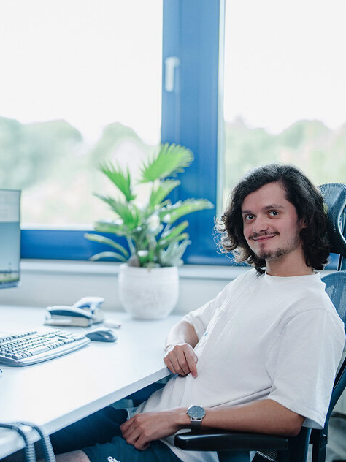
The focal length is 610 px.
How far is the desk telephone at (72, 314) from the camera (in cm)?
217.6
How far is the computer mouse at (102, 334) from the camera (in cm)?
193.4
